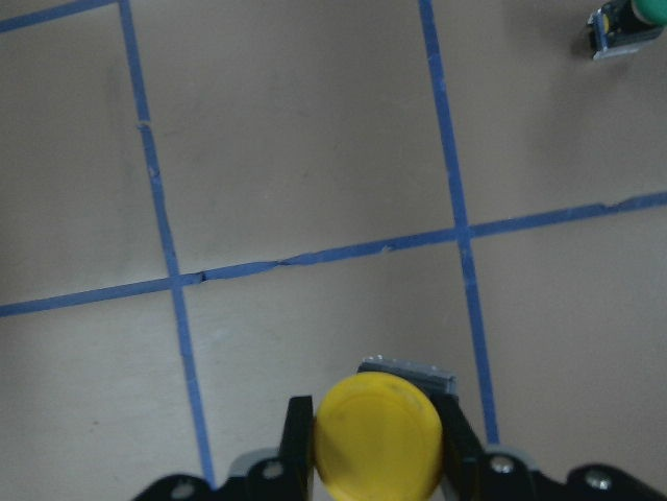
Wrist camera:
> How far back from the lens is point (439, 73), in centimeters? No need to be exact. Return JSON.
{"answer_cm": 37}
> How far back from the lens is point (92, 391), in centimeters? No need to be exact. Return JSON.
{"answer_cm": 42}
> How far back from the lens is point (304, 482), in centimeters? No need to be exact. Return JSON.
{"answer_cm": 12}
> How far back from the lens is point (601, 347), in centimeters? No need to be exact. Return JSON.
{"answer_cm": 37}
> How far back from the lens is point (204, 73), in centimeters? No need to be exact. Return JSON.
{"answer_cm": 39}
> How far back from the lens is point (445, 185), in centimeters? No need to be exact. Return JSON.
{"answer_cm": 38}
